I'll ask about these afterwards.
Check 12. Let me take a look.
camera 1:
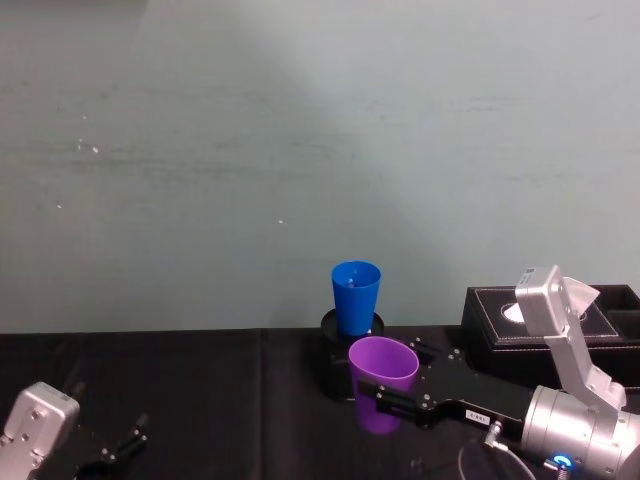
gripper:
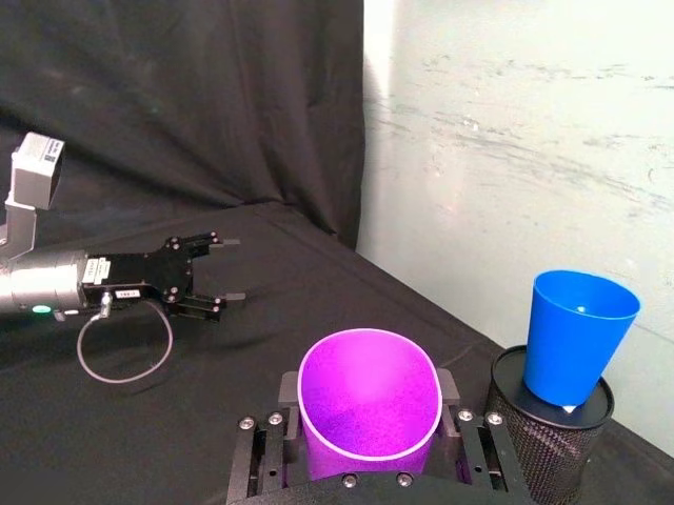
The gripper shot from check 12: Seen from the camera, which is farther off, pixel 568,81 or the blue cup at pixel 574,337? Pixel 568,81
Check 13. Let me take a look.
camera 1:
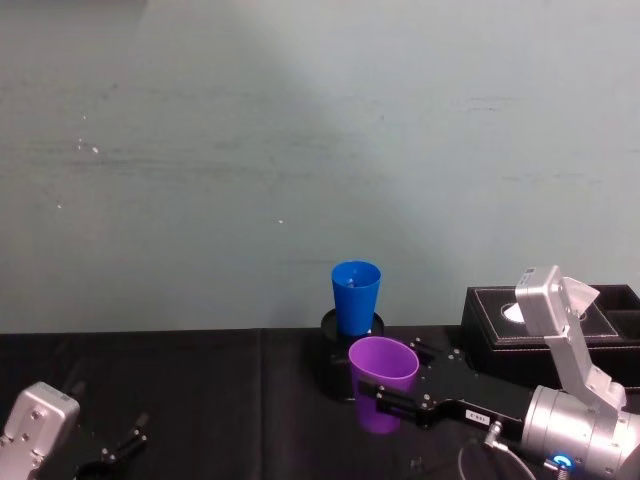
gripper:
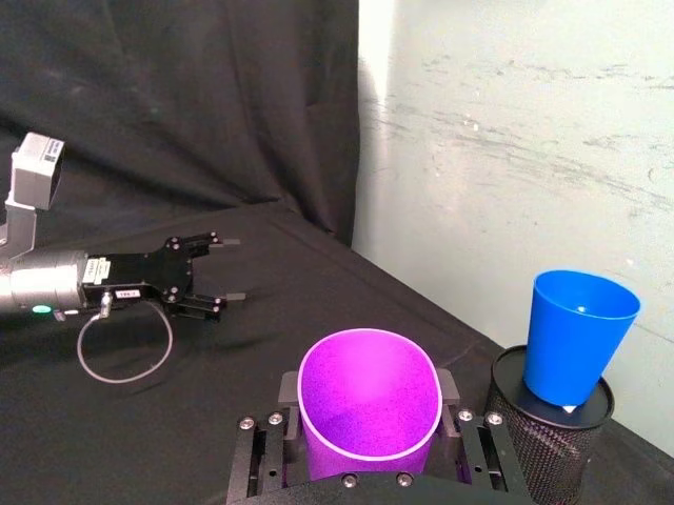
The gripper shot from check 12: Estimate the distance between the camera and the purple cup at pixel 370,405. 17.2 cm
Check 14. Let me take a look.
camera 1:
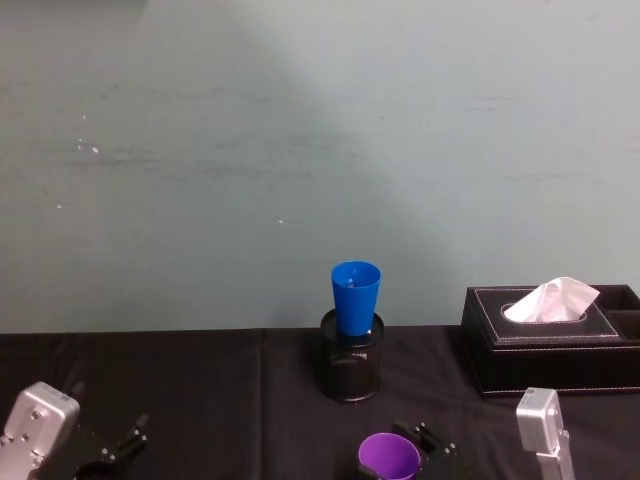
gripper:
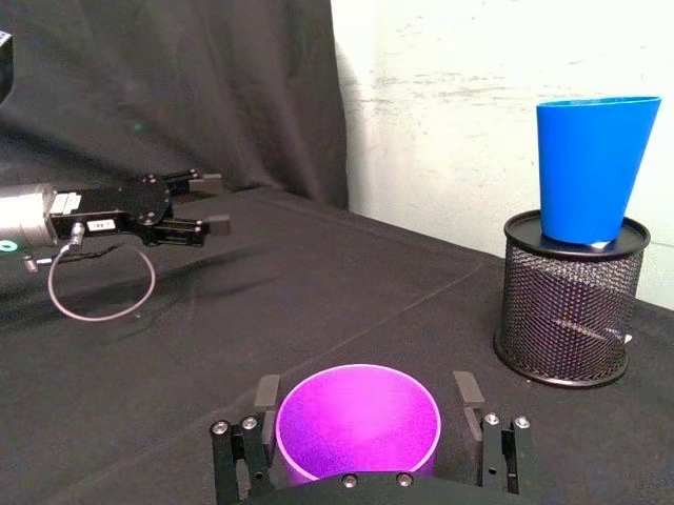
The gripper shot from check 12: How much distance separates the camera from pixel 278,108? 80.0 cm
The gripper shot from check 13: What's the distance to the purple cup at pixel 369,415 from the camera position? 17.3 cm
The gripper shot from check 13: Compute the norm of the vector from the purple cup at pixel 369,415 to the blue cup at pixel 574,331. 15.9 cm
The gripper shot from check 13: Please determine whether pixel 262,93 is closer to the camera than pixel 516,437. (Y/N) N
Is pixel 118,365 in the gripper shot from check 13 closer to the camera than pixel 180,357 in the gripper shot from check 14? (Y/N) N
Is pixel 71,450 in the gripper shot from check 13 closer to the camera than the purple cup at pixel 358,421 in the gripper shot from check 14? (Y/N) N
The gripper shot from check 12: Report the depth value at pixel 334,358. 16.6 cm
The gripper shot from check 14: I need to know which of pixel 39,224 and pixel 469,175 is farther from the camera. Pixel 469,175
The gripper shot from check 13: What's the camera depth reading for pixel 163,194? 80.6 cm
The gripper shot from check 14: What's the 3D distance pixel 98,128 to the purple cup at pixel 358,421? 73.9 cm
